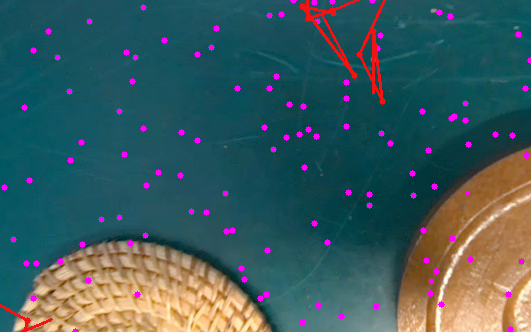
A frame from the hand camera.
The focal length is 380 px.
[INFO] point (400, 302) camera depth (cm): 12
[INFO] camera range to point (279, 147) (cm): 13
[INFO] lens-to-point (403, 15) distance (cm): 11
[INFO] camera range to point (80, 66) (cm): 15
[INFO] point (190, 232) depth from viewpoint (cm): 15
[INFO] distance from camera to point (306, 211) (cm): 13
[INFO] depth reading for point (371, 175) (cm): 12
